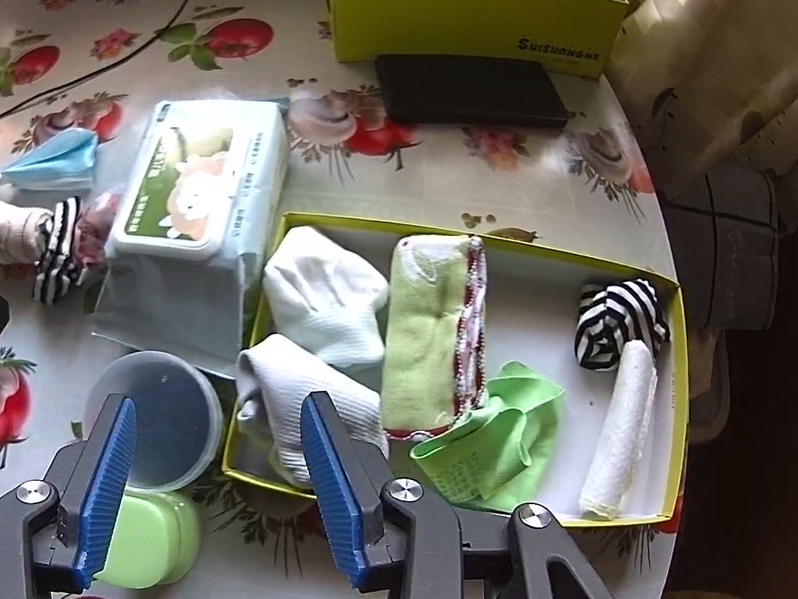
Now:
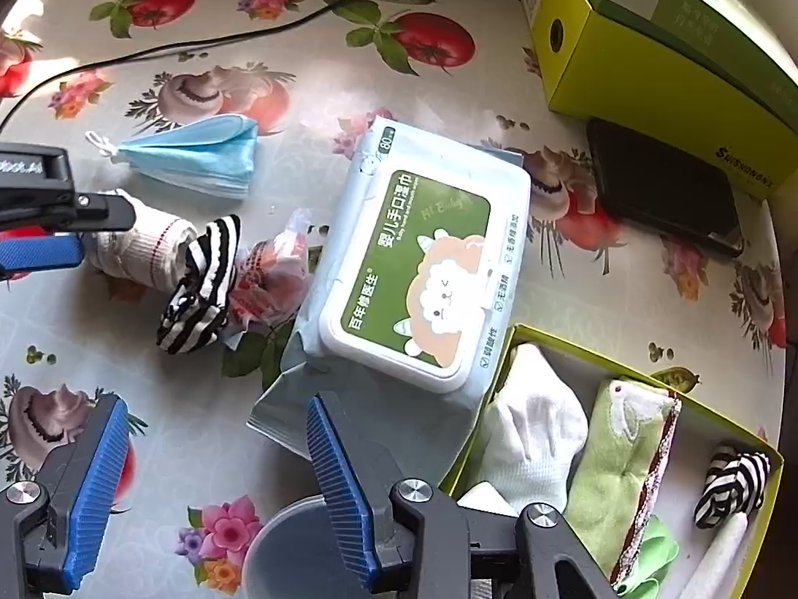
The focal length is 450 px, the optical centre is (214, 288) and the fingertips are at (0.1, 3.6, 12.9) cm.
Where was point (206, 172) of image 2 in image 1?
[60, 174]
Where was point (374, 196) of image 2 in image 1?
[150, 150]
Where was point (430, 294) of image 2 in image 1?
[183, 196]
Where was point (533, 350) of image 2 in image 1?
[309, 230]
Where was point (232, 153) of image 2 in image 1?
[77, 157]
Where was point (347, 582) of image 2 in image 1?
[163, 428]
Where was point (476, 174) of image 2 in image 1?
[226, 114]
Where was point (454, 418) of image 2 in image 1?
[221, 281]
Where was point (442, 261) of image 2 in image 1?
[192, 173]
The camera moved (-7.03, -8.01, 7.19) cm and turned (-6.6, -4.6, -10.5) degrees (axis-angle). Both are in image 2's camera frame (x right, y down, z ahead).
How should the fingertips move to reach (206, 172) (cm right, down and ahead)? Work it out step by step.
Same point in image 1: (60, 174)
Lens distortion: too large to triangulate
Estimated depth ~ 26.2 cm
Right of the camera ~ -0.5 cm
Down from the camera ~ -6.9 cm
From the fingertips = (right, down, depth) - fingertips = (-0.5, -6.9, 26.2) - (0.1, 3.6, 12.9) = (-0.6, -10.5, 13.3) cm
Between the fingers? no
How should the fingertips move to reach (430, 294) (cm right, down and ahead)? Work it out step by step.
Same point in image 1: (183, 196)
Lens distortion: too large to triangulate
Estimated depth ~ 16.3 cm
Right of the camera ~ 8.5 cm
Down from the camera ~ 0.3 cm
From the fingertips = (right, down, depth) - fingertips = (8.5, 0.3, 16.3) - (0.1, 3.6, 12.9) = (8.4, -3.3, 3.4) cm
Between the fingers? no
